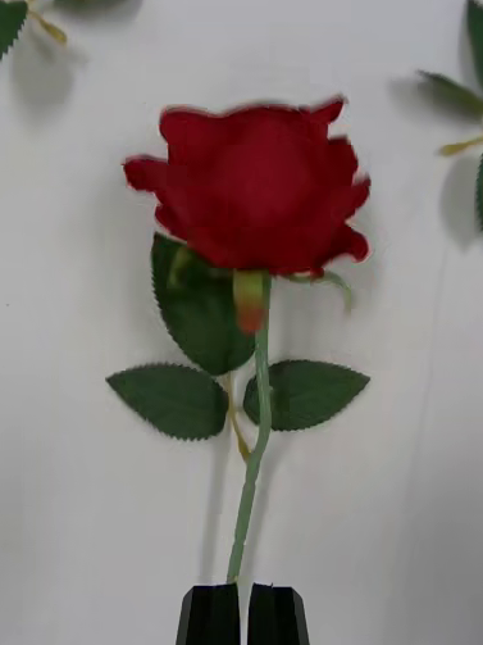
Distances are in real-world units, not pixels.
Prompt: what is distance between point (165, 367) and point (51, 412)
Response: 58mm

Prompt: how far away is point (422, 332) from the camera in this shot
Response: 250mm

Prompt: If you measured straight from point (445, 436) to point (369, 417) with a ruler, what would you get?
Response: 41mm

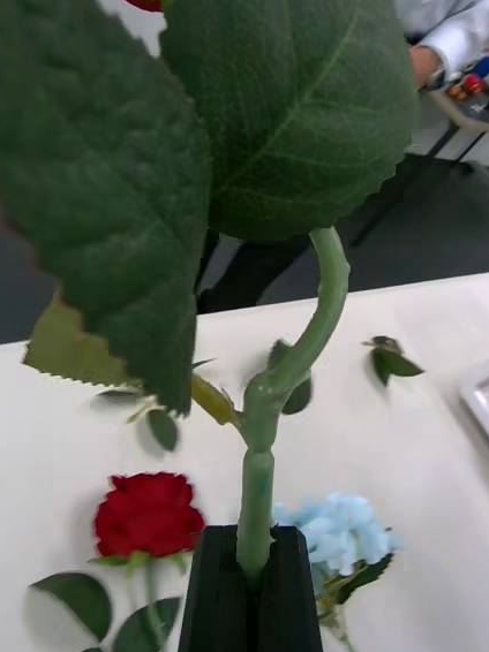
Prompt: what is distance between point (450, 585) and point (354, 264)
Response: 1659mm

Prompt: how far away is point (449, 565) from the camera in this shot
Response: 493mm

Prompt: If you measured straight from point (311, 251) to point (55, 569) with a ruler, what would you get?
Response: 1727mm

